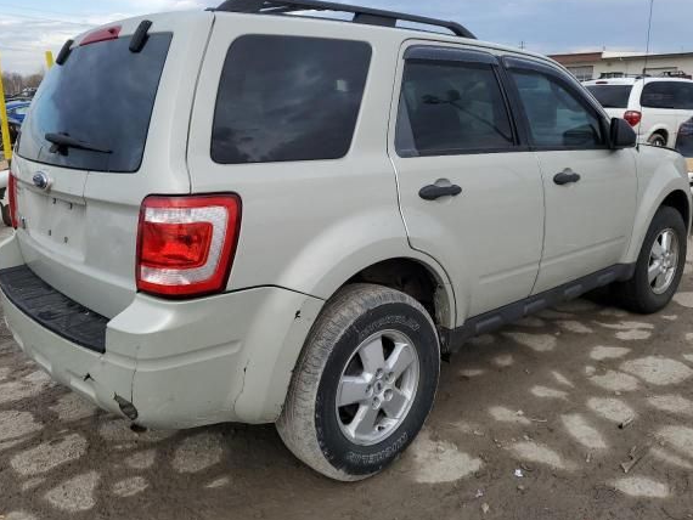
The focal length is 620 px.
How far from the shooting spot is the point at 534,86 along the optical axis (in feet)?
11.2

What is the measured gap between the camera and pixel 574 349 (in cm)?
402

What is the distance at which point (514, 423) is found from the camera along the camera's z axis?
10.3 ft

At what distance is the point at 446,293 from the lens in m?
2.87

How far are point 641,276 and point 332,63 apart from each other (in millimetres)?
2961

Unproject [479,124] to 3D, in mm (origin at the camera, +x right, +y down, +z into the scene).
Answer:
(657, -668, 3049)

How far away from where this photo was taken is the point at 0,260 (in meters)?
3.01

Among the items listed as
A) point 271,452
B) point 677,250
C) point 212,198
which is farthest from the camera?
point 677,250

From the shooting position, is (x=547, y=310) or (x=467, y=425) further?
(x=547, y=310)

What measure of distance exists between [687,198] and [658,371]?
5.10 feet

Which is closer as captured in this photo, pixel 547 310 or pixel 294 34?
pixel 294 34

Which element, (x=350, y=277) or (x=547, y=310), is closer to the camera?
(x=350, y=277)

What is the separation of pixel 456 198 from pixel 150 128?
1.35m

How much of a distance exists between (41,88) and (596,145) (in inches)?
120

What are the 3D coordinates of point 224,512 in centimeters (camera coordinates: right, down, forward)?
(-49, 102, 253)

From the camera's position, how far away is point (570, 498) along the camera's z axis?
2548mm

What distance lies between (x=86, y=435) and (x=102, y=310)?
1037mm

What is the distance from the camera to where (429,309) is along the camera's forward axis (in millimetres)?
3024

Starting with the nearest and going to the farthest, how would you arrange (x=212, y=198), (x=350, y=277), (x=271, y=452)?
(x=212, y=198) → (x=350, y=277) → (x=271, y=452)

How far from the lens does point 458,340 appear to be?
3014mm

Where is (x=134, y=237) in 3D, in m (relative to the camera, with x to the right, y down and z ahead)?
(-0.72, -0.08, 2.13)

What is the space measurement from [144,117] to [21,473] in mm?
1730

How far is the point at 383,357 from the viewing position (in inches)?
104
